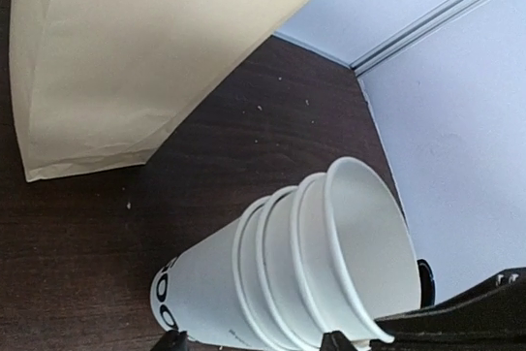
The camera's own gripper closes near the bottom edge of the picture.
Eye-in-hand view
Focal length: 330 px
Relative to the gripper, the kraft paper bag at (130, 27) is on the left.
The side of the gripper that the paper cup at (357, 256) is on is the right.
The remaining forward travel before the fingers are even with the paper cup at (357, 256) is 8 centimeters.
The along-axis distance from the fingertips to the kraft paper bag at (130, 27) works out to 7 centimeters.
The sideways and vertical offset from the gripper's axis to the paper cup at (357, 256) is 6 centimeters to the right and 3 centimeters down.
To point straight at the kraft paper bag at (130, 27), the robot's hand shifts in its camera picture up.
